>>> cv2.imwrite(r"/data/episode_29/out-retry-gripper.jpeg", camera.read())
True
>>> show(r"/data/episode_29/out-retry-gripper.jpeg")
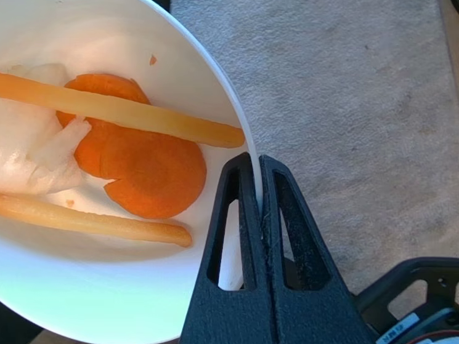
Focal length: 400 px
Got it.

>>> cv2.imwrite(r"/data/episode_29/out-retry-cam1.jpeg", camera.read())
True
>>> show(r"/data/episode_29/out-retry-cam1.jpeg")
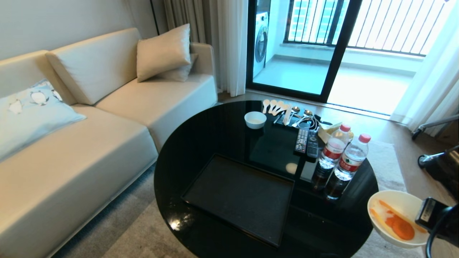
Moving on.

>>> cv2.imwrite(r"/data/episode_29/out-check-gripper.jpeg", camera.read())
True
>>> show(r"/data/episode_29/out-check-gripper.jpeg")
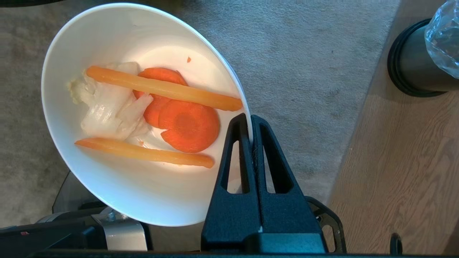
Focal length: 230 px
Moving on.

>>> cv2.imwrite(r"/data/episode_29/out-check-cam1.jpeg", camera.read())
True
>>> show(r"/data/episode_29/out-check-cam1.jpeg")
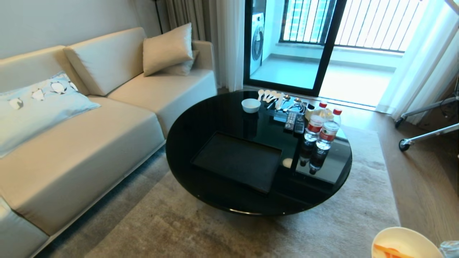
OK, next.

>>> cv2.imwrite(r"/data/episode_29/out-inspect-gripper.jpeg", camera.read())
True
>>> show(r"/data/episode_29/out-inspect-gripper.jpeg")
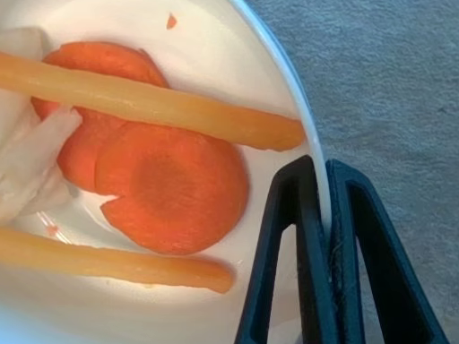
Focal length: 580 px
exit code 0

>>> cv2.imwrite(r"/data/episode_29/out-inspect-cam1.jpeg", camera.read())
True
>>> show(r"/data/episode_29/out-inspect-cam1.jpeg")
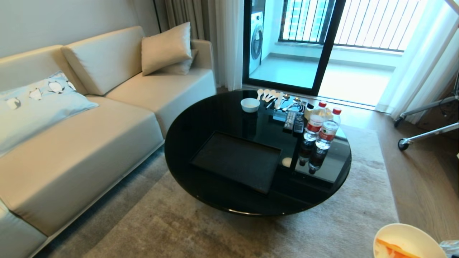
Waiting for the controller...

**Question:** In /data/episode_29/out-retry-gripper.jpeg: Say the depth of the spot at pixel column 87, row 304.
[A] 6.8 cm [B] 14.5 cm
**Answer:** B

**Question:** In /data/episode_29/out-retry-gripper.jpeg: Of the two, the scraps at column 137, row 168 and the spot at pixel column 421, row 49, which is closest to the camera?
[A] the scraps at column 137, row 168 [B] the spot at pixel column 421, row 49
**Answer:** A

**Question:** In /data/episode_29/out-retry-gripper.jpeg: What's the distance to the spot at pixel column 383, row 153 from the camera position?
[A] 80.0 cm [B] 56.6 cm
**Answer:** A

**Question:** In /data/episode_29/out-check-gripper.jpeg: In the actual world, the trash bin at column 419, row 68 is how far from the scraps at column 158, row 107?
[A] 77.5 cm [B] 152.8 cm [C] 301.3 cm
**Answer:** A

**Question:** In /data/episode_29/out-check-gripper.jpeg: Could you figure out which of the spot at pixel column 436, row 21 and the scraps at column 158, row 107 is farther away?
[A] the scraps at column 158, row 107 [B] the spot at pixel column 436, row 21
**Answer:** B

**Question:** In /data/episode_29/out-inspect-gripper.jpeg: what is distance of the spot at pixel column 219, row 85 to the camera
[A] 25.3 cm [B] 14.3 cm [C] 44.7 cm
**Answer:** B

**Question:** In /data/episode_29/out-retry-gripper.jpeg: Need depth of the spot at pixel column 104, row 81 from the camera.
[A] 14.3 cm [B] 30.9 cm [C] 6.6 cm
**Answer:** A

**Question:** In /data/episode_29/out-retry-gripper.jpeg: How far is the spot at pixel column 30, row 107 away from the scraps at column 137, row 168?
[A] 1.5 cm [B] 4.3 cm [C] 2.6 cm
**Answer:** B

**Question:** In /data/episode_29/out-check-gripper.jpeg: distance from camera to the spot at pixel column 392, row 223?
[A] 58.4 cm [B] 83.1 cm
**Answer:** B

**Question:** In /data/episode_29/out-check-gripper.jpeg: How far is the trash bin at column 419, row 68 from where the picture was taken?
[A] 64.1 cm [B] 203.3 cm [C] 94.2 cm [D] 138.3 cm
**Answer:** A

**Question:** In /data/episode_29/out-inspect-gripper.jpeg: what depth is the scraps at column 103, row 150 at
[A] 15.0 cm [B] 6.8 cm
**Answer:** A

